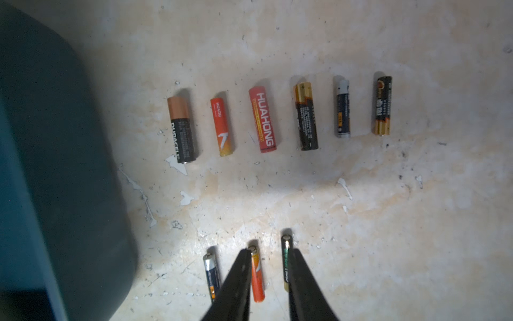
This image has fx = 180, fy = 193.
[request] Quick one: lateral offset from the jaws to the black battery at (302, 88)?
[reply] 2.5 cm to the right.
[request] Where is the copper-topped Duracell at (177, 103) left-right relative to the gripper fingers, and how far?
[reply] 6.9 cm to the left or so.
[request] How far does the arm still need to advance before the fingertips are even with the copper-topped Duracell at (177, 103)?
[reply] 7.7 cm forward.
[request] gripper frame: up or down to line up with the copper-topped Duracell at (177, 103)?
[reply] Shift up.
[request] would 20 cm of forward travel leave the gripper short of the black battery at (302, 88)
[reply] No
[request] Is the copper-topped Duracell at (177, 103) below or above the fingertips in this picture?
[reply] In the picture, the copper-topped Duracell at (177, 103) is above the fingertips.
